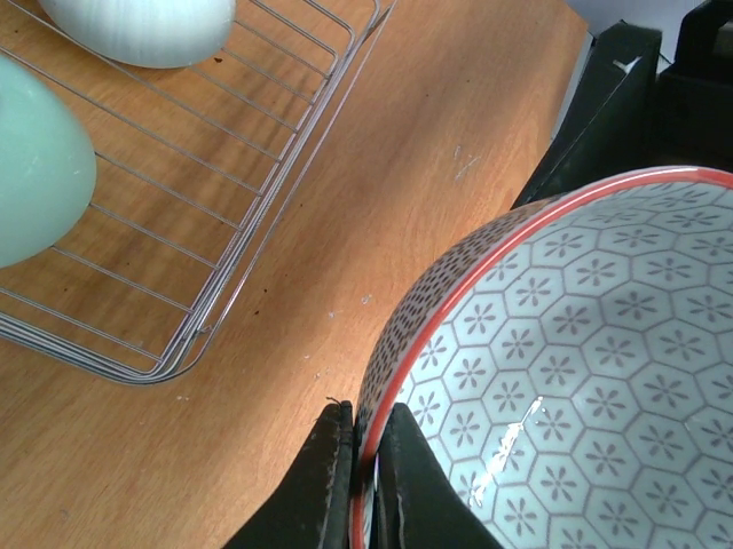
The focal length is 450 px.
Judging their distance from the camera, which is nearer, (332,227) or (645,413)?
(645,413)

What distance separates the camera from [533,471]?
0.421 feet

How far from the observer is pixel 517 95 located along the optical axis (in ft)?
1.571

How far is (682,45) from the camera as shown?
0.161m

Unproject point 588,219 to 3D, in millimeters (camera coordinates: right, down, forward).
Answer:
(53, -12, 106)

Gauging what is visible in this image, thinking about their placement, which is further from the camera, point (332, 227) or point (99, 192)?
point (332, 227)

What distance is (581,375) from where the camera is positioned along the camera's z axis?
13.1 cm

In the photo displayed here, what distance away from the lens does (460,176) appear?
402 millimetres

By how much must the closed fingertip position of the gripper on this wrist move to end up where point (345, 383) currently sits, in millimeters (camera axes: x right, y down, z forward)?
(-12, 40, 198)

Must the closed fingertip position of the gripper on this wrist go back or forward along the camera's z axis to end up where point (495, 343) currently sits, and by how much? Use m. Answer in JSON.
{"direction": "forward", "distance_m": 0.030}

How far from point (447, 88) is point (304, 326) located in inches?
11.14

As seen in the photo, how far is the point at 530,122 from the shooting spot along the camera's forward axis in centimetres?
47.2

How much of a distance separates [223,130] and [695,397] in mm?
307

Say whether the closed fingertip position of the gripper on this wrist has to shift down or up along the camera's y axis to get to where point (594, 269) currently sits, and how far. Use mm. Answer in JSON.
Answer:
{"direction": "up", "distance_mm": 34}

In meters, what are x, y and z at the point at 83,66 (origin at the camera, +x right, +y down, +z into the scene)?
(-0.185, -0.136, 0.294)

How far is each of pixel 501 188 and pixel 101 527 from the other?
1.265 ft

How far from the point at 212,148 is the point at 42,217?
0.127 m

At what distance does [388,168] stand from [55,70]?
0.239m

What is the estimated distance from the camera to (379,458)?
7.6cm

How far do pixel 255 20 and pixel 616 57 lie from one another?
1.013ft

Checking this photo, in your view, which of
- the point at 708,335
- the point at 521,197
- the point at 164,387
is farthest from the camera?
the point at 164,387

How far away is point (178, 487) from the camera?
0.779 feet

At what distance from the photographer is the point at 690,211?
97 millimetres

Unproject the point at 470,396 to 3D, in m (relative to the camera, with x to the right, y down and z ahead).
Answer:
(0.030, 0.035, 0.124)

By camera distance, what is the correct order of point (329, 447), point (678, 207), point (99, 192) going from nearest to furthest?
point (329, 447) < point (678, 207) < point (99, 192)

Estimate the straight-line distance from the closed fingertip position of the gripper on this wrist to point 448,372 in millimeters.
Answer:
34
